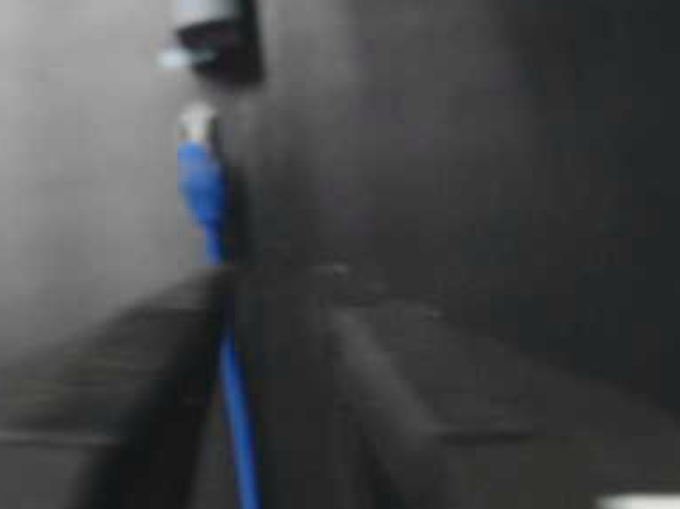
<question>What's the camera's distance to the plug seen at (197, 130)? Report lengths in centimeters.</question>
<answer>33.8 cm.</answer>
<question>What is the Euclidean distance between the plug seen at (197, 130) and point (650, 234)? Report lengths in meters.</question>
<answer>Best guess: 0.135 m.</answer>
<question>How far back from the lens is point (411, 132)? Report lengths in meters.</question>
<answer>Point (411, 132) sits about 0.355 m away.</answer>
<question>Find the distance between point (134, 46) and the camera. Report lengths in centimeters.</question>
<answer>37.2 cm from the camera.</answer>
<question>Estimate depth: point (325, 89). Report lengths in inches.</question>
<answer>It's roughly 14.3 in from the lens.</answer>
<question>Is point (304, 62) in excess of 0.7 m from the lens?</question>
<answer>no</answer>
